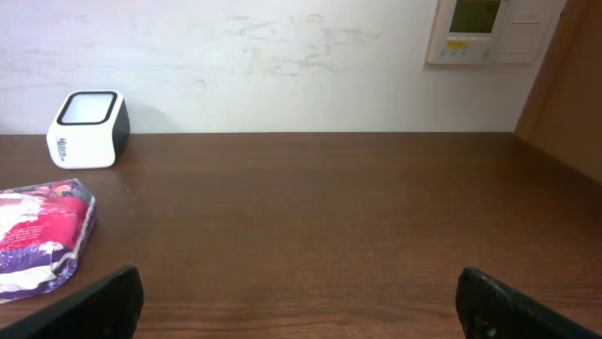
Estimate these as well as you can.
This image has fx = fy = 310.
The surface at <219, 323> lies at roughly 264 mm from the camera.
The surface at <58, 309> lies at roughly 66 mm from the camera.
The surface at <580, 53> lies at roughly 571 mm from the camera.
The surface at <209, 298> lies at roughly 285 mm from the camera.
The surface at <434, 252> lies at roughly 355 mm from the camera.
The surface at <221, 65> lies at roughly 554 mm from the camera.
